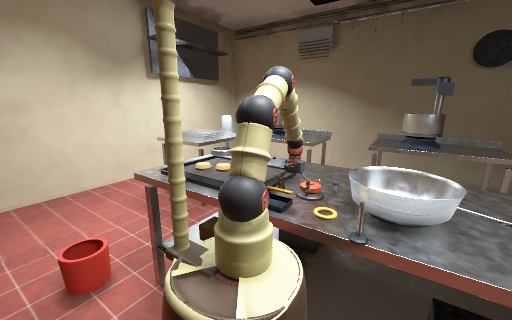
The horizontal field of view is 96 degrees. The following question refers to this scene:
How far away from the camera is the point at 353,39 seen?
4636 mm

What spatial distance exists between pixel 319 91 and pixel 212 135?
9.836ft

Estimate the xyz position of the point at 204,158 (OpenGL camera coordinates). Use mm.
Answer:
(-430, 13, -1917)

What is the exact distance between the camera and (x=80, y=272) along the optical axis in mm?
1675

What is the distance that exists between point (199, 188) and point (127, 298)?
3.696 ft

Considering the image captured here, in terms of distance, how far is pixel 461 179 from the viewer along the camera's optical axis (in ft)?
13.517

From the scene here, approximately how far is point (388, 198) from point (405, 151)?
2215 millimetres

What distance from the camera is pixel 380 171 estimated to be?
4.005 ft

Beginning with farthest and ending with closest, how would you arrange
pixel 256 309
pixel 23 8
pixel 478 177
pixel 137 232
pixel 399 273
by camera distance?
pixel 478 177 → pixel 23 8 → pixel 137 232 → pixel 399 273 → pixel 256 309

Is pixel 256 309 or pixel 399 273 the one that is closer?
pixel 256 309

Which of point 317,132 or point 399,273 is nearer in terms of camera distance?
point 399,273

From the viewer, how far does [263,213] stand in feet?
1.858

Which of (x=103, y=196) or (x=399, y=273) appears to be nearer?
(x=399, y=273)

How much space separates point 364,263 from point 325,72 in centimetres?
442.8

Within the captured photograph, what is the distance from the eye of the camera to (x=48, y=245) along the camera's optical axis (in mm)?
2324

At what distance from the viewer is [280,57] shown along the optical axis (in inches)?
219.39

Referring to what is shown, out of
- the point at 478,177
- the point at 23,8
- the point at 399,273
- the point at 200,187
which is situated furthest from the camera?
the point at 478,177

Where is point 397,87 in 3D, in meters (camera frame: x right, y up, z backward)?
(2.698, 1.383, -4.383)

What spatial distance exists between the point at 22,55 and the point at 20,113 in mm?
743

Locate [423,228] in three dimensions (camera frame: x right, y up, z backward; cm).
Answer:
(67.3, -27.5, -92.4)

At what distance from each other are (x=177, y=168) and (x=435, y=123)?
3.094m

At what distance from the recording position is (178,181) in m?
0.626

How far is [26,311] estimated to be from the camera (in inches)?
62.70
